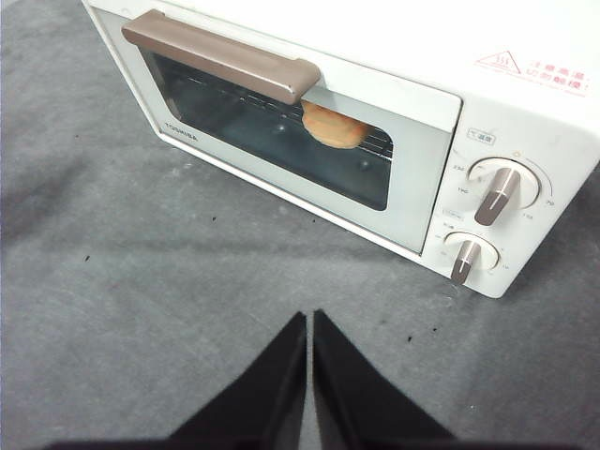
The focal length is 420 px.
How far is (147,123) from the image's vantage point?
49.4cm

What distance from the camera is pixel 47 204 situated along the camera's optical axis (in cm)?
44.2

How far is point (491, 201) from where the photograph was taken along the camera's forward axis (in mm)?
218

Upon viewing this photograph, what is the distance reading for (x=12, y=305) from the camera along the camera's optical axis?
1.259 ft

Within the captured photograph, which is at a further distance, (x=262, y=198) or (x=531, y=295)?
(x=262, y=198)

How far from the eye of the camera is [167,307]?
14.57 inches

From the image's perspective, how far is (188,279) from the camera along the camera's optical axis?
15.06 inches

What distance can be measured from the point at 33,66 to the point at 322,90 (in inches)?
20.32

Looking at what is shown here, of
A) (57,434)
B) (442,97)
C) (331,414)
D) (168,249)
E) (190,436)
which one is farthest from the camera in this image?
(168,249)

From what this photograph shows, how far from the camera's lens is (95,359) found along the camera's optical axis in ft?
1.153

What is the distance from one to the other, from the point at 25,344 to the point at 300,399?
0.357 meters

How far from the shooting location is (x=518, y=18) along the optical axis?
22.0cm

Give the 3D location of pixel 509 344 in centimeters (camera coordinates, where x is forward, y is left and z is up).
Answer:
(32.9, -15.7, -9.4)

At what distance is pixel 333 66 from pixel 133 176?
0.301 m

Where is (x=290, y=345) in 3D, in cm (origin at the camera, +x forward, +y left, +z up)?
(9.8, 0.4, -2.8)

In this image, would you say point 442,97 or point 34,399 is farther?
point 34,399

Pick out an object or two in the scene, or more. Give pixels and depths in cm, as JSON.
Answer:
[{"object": "bread", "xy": [334, 127], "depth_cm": 28.4}, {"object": "oven", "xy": [526, 103], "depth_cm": 18.9}]
